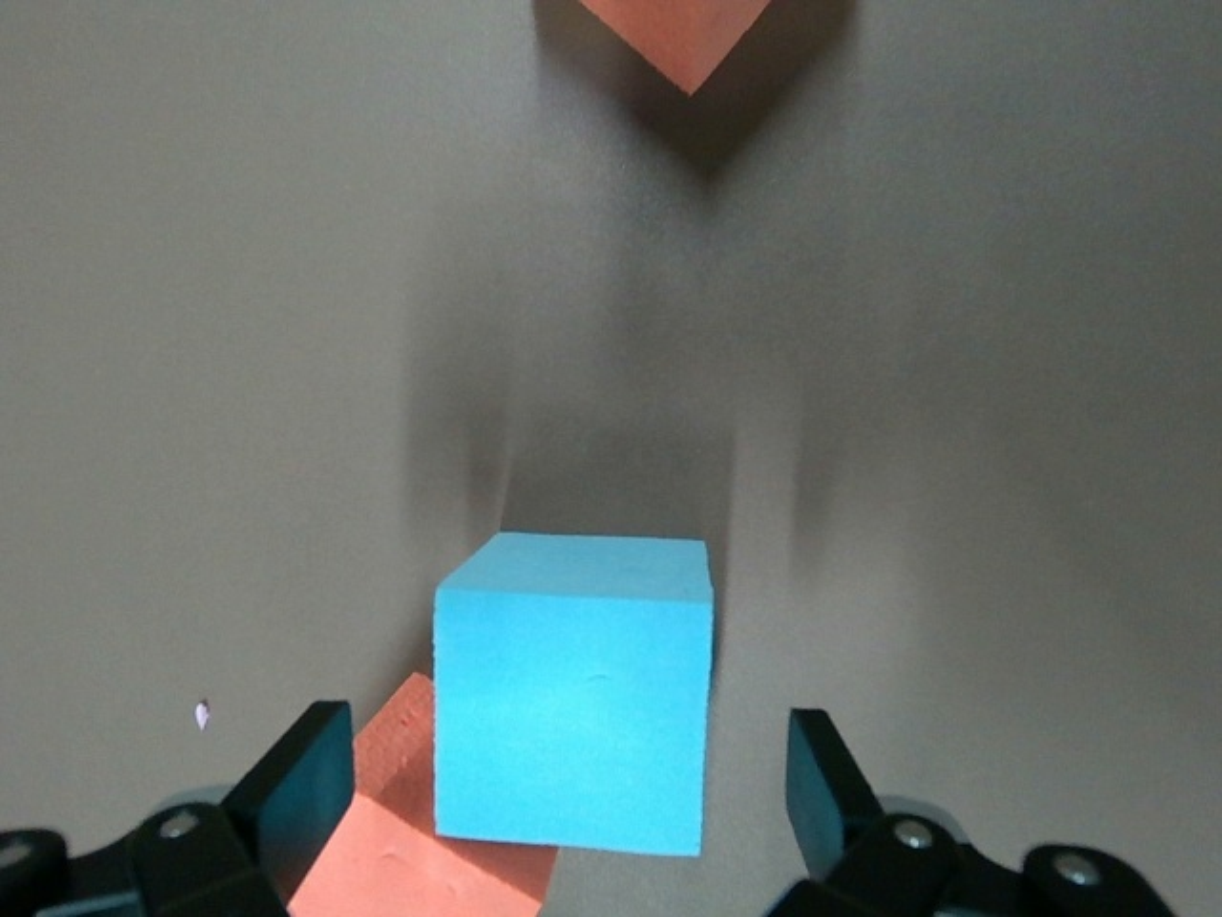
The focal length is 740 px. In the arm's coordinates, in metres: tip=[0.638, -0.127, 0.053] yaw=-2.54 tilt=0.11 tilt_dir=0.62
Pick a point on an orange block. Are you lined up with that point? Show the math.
Orange block: pixel (411, 843)
Where the gripper would land: (570, 746)
Error right in the image ≈ -0.039 m
Error up in the image ≈ -0.027 m
Image right, in the arm's axes = (cos(yaw), sin(yaw)) = (cos(-2.54), sin(-2.54)) = (-0.824, -0.566)
Image up, in the arm's axes = (-sin(yaw), cos(yaw)) = (0.566, -0.824)
Move = error right * image right + error up * image up = -0.039 * (-0.824, -0.566) + (-0.027) * (0.566, -0.824) = (0.017, 0.044) m
New position = tip + move = (0.638, -0.127) + (0.017, 0.044) = (0.655, -0.083) m
Distance to move = sqrt(0.017^2 + 0.044^2) = 0.047 m
Lined up (within 0.02 m)? 0.047 >= 0.02, so no
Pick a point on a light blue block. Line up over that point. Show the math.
Light blue block: pixel (573, 717)
Where the gripper would land: (570, 746)
Error right in the image ≈ 0.001 m
Error up in the image ≈ 0.007 m
Image right, in the arm's axes = (cos(yaw), sin(yaw)) = (cos(-2.54), sin(-2.54)) = (-0.824, -0.566)
Image up, in the arm's axes = (-sin(yaw), cos(yaw)) = (0.566, -0.824)
Move = error right * image right + error up * image up = 0.001 * (-0.824, -0.566) + 0.007 * (0.566, -0.824) = (0.003, -0.006) m
New position = tip + move = (0.638, -0.127) + (0.003, -0.006) = (0.641, -0.133) m
Distance to move = sqrt(0.003^2 + (-0.006)^2) = 0.007 m
Lined up to begin with (within 0.02 m)? 0.007 < 0.02, so yes
